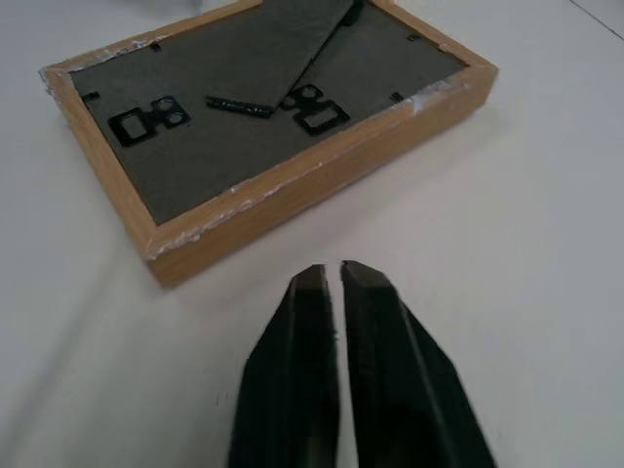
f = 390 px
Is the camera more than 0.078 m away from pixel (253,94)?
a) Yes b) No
a
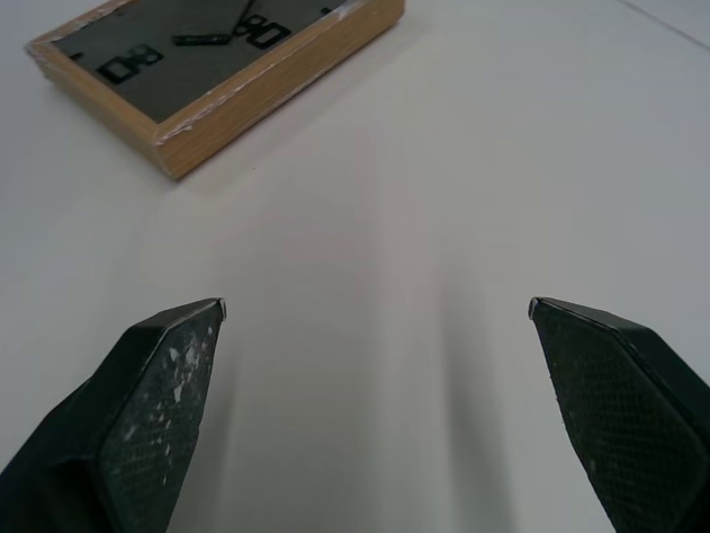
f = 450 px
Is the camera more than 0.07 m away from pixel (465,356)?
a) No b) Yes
b
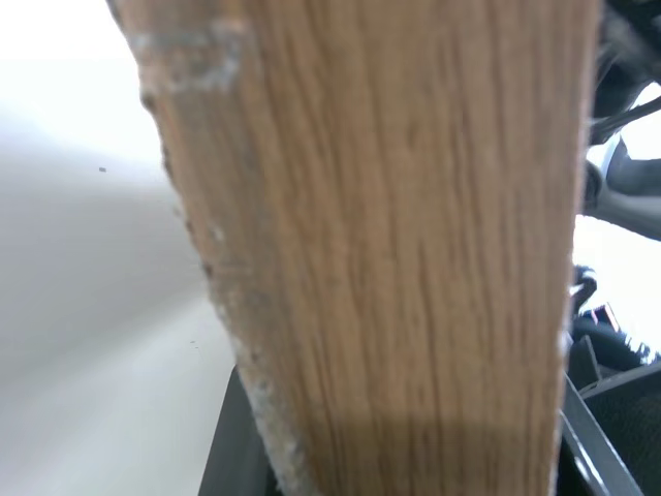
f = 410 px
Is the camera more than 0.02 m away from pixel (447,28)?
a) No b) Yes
b
